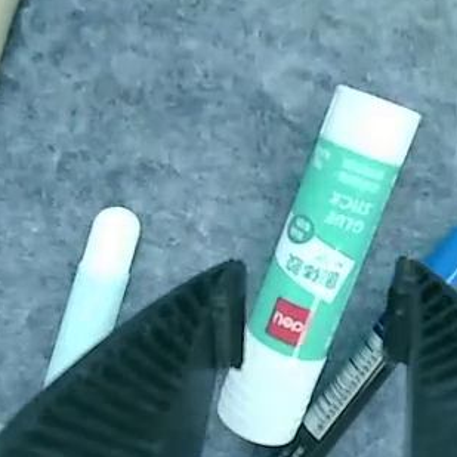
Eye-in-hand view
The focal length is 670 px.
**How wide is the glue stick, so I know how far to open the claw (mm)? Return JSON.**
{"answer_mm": 19}

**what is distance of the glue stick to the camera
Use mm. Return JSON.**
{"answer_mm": 143}

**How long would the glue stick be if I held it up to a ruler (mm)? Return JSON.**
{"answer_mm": 81}

